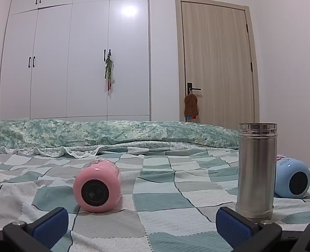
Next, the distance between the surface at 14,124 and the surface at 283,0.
approx. 252.3 centimetres

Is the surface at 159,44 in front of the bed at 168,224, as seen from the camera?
no

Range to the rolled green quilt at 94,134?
approx. 116.2 centimetres

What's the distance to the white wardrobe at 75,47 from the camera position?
approx. 227.3 centimetres

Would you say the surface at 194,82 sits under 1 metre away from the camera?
no

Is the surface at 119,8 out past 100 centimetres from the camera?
yes

